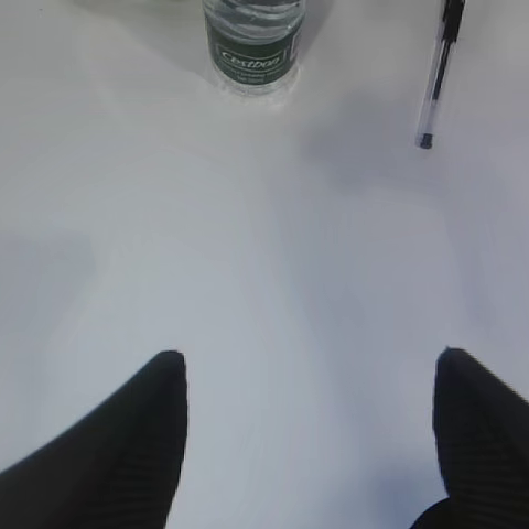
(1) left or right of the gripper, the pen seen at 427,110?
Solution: Right.
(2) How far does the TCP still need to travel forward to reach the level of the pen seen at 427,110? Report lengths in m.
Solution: 0.300 metres.
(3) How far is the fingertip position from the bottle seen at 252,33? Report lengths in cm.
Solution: 23.2 centimetres.
